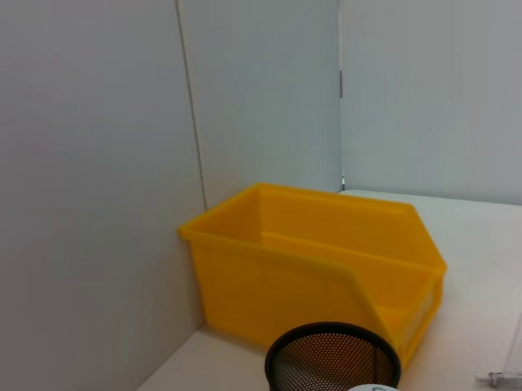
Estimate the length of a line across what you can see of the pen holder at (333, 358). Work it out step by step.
Actual span ≈ 8.0 cm
Opposite edges: (266, 356), (397, 356)
Span in the image = 397 − 266 = 131 px
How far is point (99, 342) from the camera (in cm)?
40.4
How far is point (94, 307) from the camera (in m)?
0.396
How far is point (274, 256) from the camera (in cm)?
41.5
